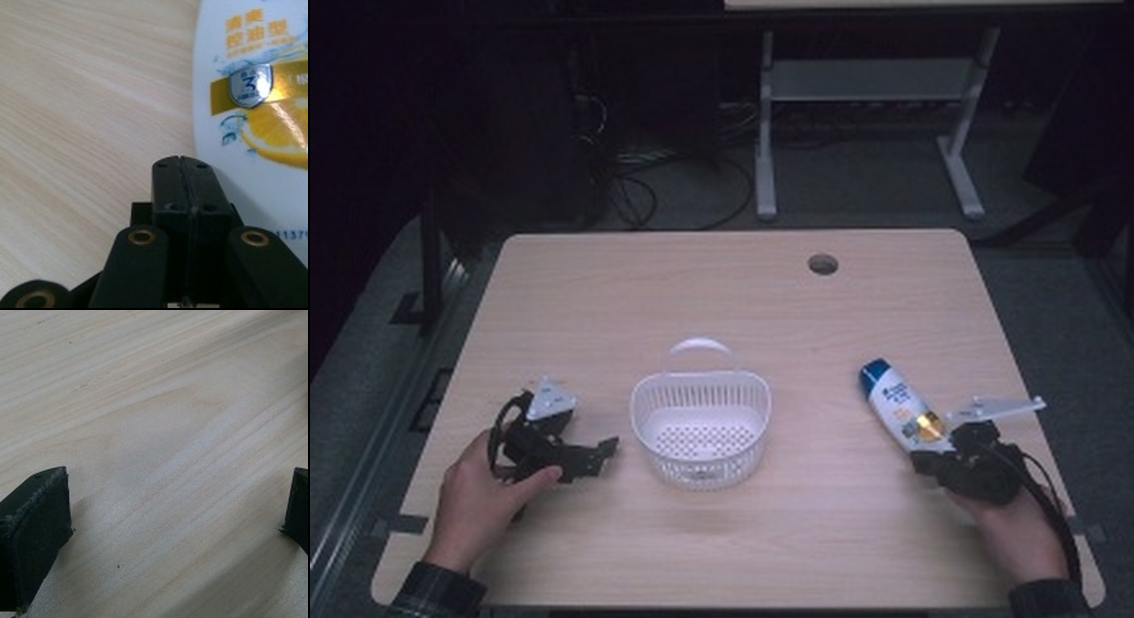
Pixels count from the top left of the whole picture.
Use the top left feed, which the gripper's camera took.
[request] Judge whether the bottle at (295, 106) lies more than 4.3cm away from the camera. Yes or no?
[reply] Yes.
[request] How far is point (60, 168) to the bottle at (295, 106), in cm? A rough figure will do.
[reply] Approximately 9cm.
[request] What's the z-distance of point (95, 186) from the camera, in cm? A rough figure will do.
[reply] Roughly 13cm.
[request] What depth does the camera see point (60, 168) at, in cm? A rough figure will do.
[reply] I'd estimate 14cm.
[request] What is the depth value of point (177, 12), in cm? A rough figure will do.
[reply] About 16cm from the camera.
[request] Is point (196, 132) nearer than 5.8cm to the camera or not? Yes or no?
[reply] No.
